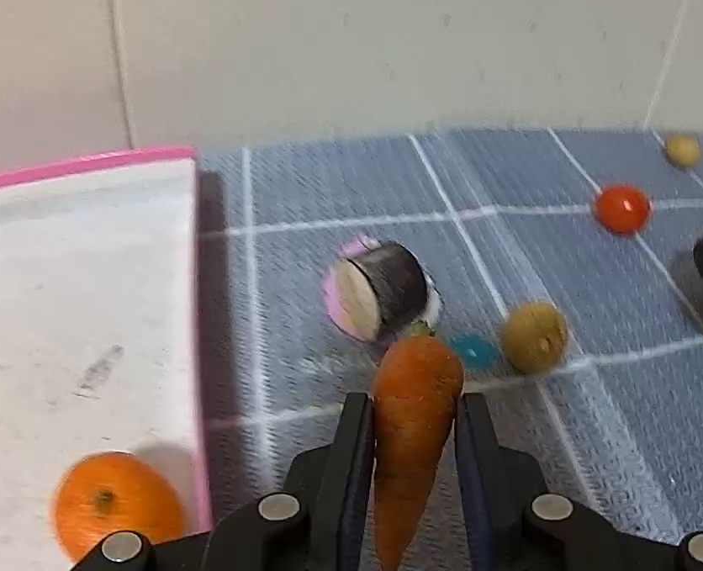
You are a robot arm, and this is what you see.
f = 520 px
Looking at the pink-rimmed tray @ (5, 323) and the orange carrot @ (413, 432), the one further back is the pink-rimmed tray.
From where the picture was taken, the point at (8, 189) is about 23.2 centimeters away.
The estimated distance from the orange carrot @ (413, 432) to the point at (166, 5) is 25.2 centimeters.
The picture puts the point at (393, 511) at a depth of 10.8 centimeters.
